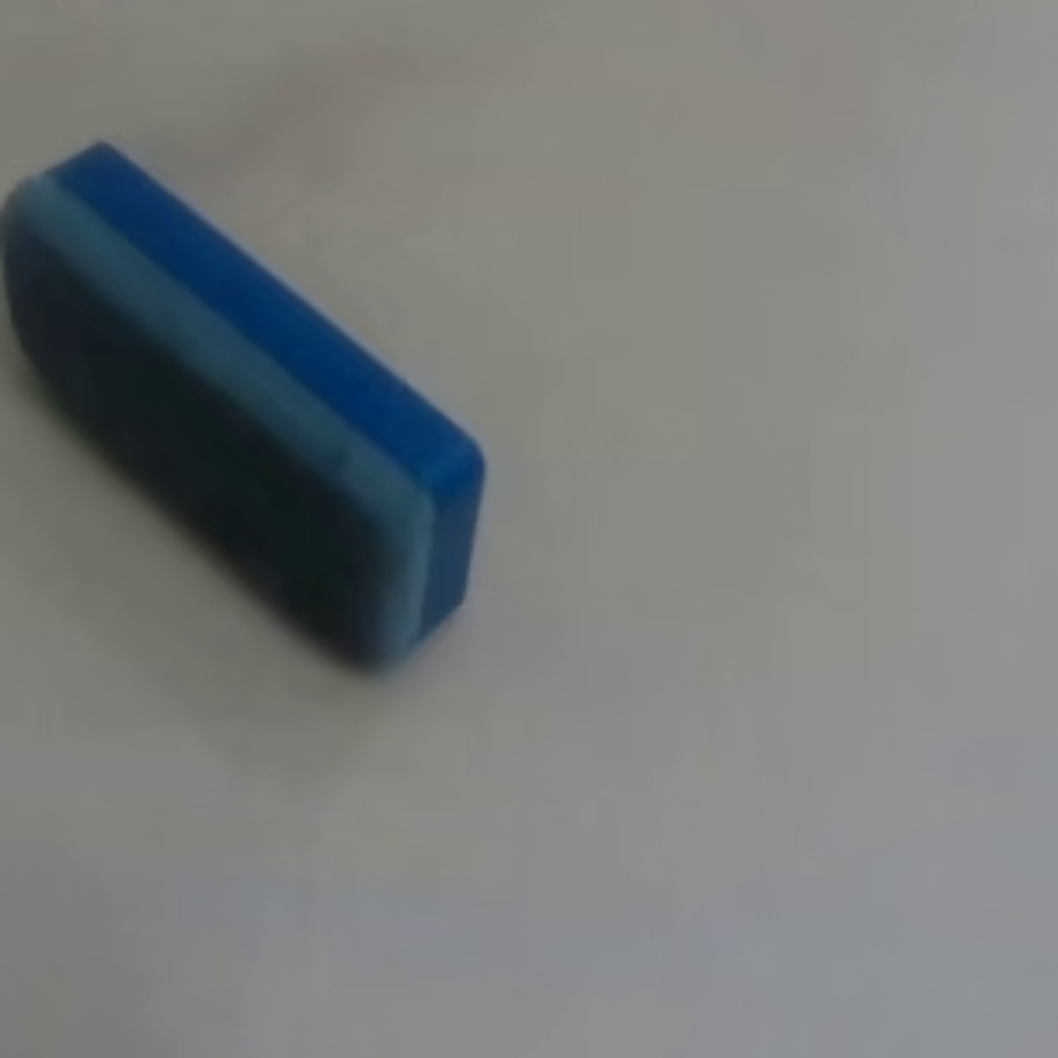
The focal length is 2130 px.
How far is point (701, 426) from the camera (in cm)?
43.7
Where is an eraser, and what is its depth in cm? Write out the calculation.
Position in the image: (241, 408)
Edges: (5, 215), (462, 596)
Span in the image = sqrt((462 - 5)**2 + (596 - 215)**2) = 595 px
True span ~ 11.3 cm
Distance from the camera = focal length * true span / span in the image = 2130 * 11.3 / 595 = 40.5 cm
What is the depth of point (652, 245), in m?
0.463
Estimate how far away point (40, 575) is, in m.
0.415
